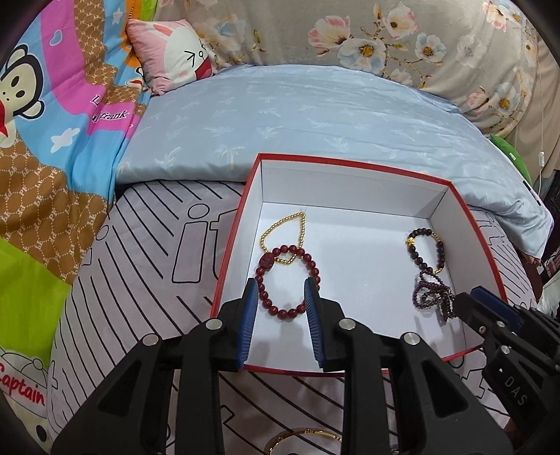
Quick one: depth of point x=262, y=235? Give it in cm. approximately 21.4cm
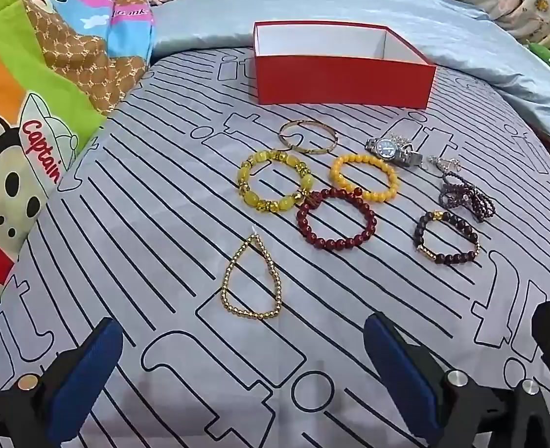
Quick one: depth of point x=348, y=286? Give it in cm. approximately 20.3cm
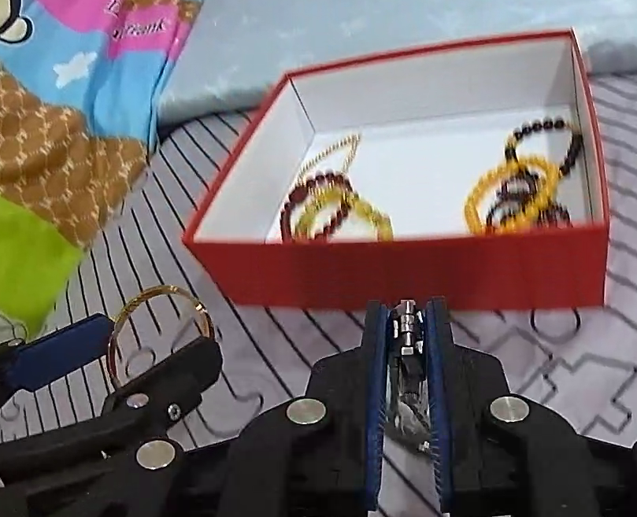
Quick one: depth of point x=280, y=154? Give it in cm. approximately 37.4cm
